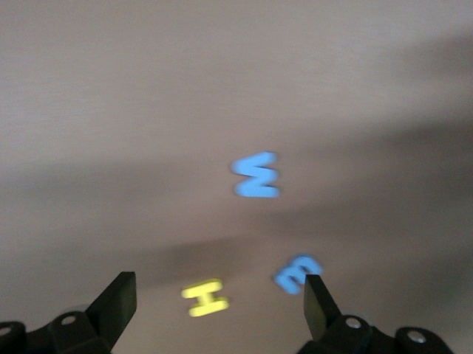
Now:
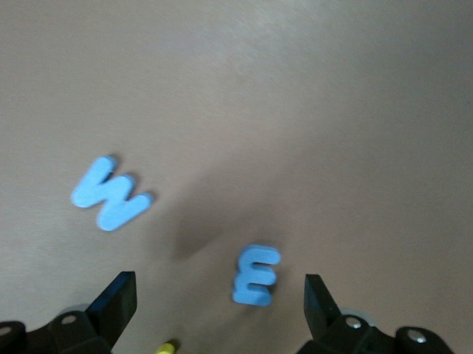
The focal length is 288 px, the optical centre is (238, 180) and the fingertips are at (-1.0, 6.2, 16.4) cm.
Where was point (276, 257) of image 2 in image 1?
[310, 264]
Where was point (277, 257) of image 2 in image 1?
[311, 264]
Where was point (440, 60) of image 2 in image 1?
out of view
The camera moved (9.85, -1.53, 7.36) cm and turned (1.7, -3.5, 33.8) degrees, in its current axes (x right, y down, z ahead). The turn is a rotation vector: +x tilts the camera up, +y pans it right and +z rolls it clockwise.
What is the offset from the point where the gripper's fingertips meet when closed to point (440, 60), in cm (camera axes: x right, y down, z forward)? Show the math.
Same point in image 1: out of view, so can't triangulate
Depth by eye ≈ 17.6 cm
Right of the camera ≈ 12.5 cm
Down from the camera ≈ -7.4 cm
Offset = (right, down, depth) - fingertips = (12.5, -7.4, 17.6) - (-1.0, 6.2, 16.4) = (13.5, -13.6, 1.2) cm
Would closing now pinch that exact spot? no
